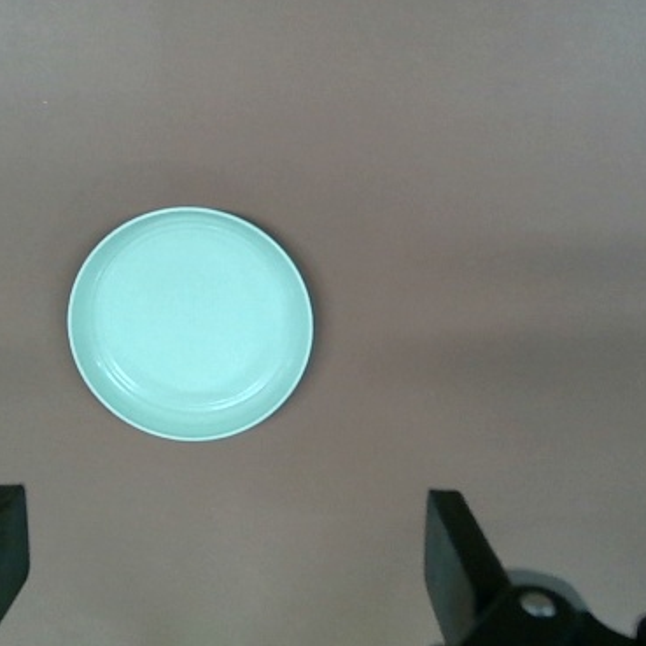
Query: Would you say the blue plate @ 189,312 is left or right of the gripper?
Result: In the photo, the blue plate @ 189,312 is found to the left of the gripper.
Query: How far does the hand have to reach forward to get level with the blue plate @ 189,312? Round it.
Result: For the fingertips to be even with the blue plate @ 189,312, the arm must advance 40 cm.
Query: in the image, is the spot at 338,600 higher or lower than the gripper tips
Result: The spot at 338,600 is lower in the image.
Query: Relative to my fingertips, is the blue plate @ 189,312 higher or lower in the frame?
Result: The blue plate @ 189,312 is higher in the frame.
